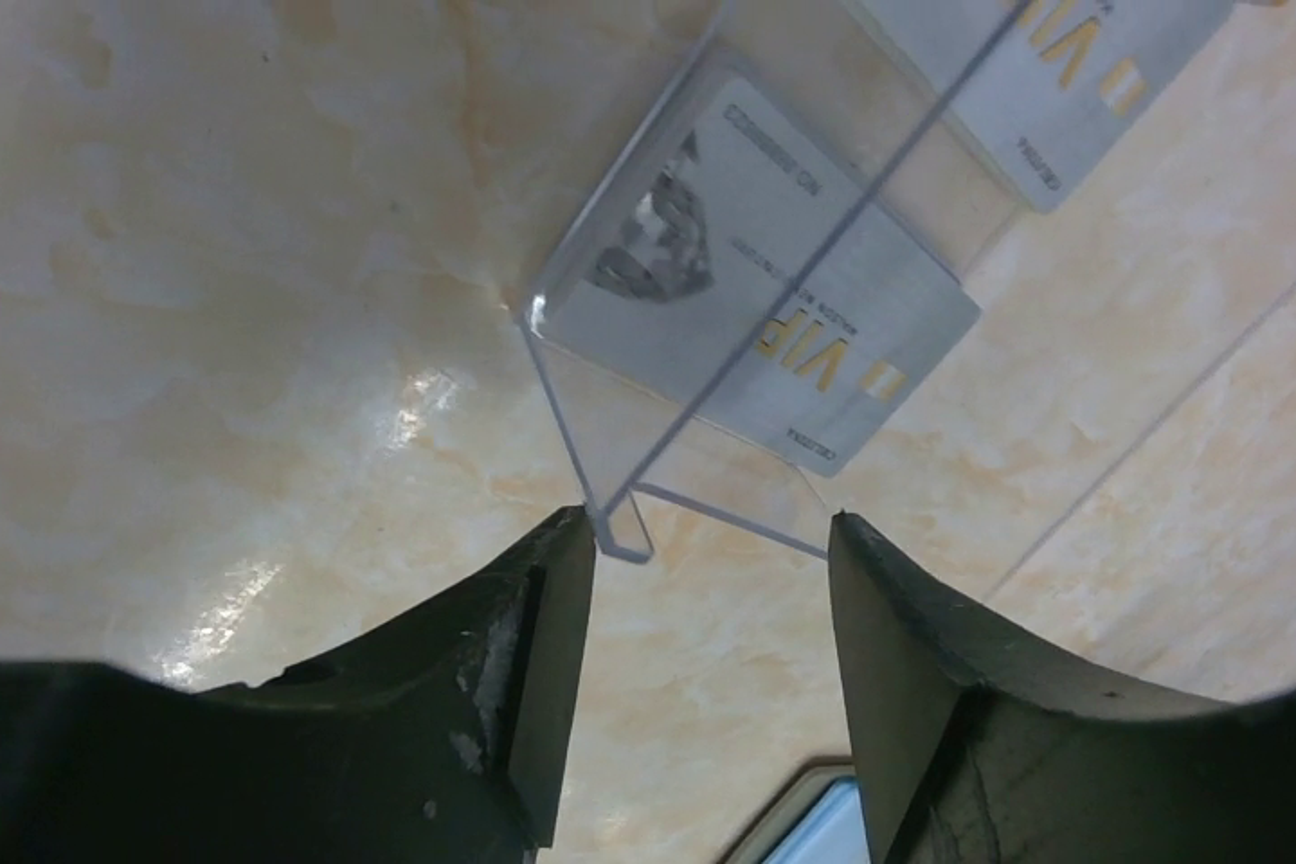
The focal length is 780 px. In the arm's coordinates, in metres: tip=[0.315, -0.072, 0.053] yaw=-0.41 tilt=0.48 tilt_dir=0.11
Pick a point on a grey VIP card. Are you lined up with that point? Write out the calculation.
Grey VIP card: pixel (722, 206)
Going straight down, the gripper lands at: (652, 449)
Gap right in the image ≈ 0.015 m
Gap up in the image ≈ 0.052 m
Image right, in the arm's axes = (cos(yaw), sin(yaw)) = (cos(-0.41), sin(-0.41)) = (0.917, -0.399)
Image up, in the arm's axes = (-sin(yaw), cos(yaw)) = (0.399, 0.917)
Move = gap right × image right + gap up × image up = 0.015 × (0.917, -0.399) + 0.052 × (0.399, 0.917) = (0.035, 0.042) m
Target = tip + move = (0.315, -0.072) + (0.035, 0.042) = (0.350, -0.030) m
Length of the move = √(0.035² + 0.042²) = 0.055 m
Lined up (within 0.02 m)? 0.055 ≥ 0.02, so no
